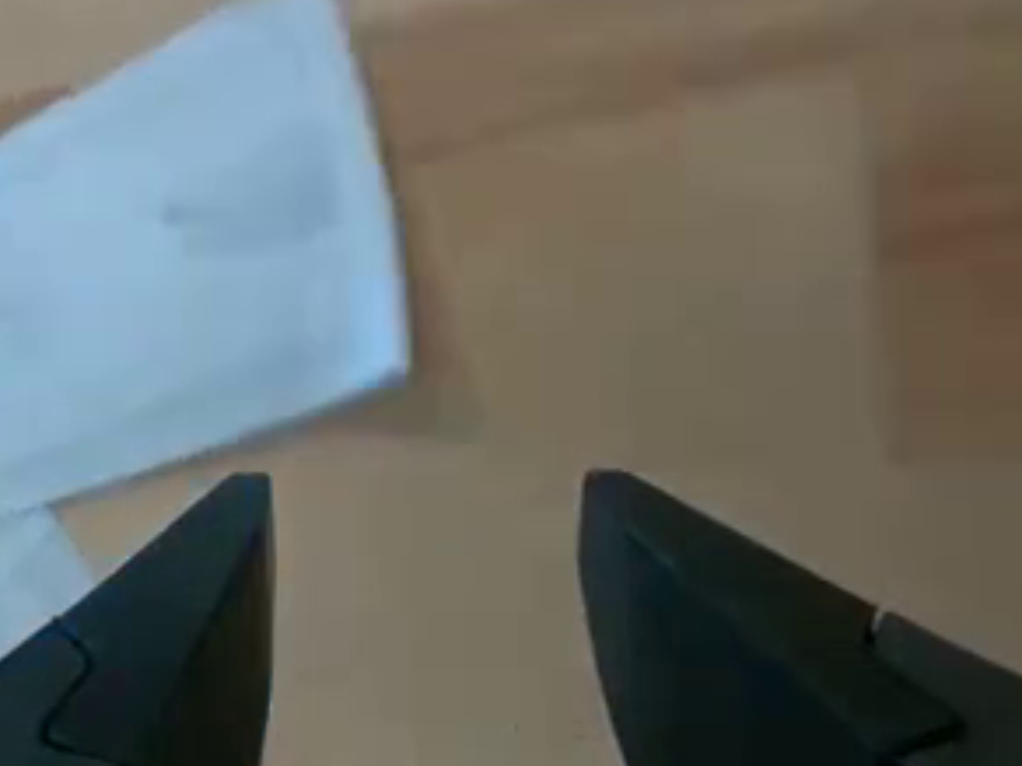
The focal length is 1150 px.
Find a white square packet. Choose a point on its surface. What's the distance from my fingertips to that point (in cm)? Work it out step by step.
Where the fingertips would meet: pixel (455, 538), depth ≈ 10.9 cm
White square packet: pixel (162, 236), depth ≈ 14.9 cm
Forward = object depth − fingertip depth = 14.9 − 10.9 = 4.0 cm
Right of the fingertips ≈ -3.4 cm
Down from the fingertips ≈ -3.2 cm
Total distance = √(forward² + right² + down²) = √(4.0² + (-3.4)² + (-3.2)²) = 6.1 cm
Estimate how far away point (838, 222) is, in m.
0.11
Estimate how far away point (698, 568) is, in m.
0.08
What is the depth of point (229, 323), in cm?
14.4
